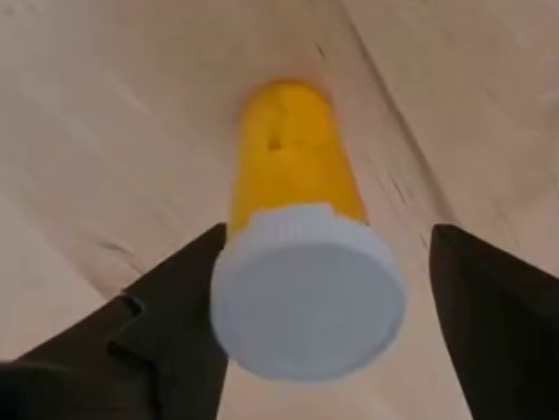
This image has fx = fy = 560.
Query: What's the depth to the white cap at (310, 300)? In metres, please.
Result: Depth: 0.071 metres.
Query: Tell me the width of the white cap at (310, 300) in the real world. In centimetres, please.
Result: Maybe 2.5 centimetres.
